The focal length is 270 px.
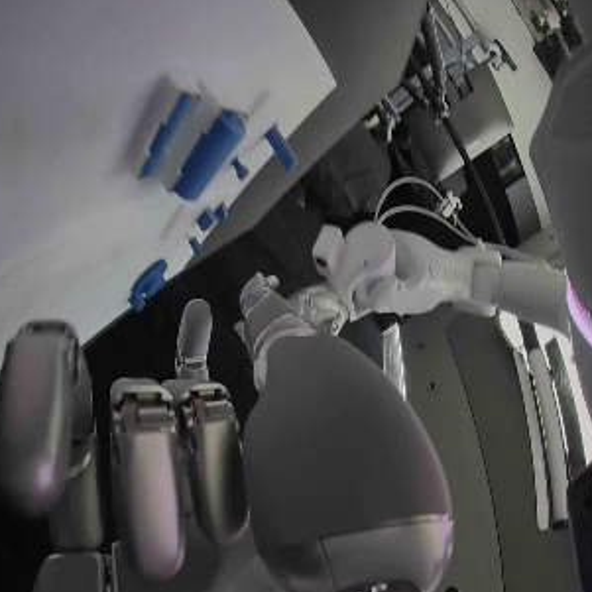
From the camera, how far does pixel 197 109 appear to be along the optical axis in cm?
13.7

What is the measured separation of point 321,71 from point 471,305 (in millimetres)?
462

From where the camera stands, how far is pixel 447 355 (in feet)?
8.387

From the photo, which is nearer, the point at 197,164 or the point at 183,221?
the point at 197,164

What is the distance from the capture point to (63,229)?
121 millimetres

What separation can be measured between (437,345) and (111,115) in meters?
3.164

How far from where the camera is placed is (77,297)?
0.618 feet

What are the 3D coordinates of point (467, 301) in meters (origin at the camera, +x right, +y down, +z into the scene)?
(0.359, -0.003, 0.504)

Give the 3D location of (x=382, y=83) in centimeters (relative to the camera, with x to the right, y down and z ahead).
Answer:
(20.0, -37.7, 52.3)

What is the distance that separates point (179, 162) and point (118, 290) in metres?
0.185

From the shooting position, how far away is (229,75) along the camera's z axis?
0.155 meters

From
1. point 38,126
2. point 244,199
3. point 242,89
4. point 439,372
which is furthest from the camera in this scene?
point 439,372

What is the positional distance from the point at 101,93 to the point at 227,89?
0.098m

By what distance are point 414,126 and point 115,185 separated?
182.7cm

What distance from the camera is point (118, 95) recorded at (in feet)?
0.313

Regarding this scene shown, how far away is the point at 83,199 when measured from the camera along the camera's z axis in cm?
12.2

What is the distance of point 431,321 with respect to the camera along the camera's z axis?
3.046 m

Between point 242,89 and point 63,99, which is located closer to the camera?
point 63,99

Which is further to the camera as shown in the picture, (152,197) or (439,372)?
(439,372)

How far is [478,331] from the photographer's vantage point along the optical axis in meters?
2.397

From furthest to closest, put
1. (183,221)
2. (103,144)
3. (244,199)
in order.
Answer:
(244,199), (183,221), (103,144)

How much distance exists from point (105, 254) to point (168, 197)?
70mm

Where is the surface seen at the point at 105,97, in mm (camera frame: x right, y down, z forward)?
(-80, -77, 89)
